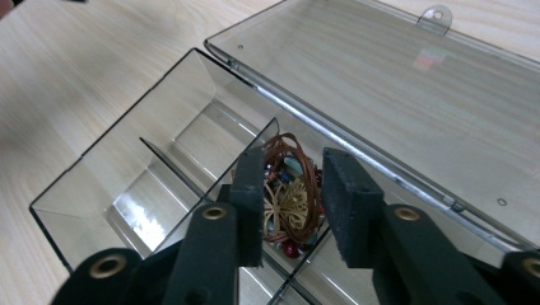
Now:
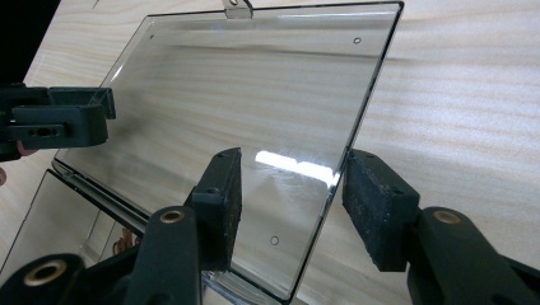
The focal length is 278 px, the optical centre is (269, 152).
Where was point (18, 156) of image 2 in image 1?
moved
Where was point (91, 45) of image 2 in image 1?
out of view
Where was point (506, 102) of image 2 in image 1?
out of view
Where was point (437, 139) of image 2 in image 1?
out of view
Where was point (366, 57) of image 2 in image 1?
out of view
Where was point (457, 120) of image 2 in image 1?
out of view
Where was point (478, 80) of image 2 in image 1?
out of view
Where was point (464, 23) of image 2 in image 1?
out of view
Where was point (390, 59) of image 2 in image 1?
out of view
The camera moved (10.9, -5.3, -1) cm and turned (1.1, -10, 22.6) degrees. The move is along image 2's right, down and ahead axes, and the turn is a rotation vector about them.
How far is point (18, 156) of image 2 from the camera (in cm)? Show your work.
Match in image 1: it moved, so can't triangulate
Estimated depth ~ 14.4 cm
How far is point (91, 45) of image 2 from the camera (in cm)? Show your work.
Match in image 1: out of view, so can't triangulate
Estimated depth ~ 29.9 cm
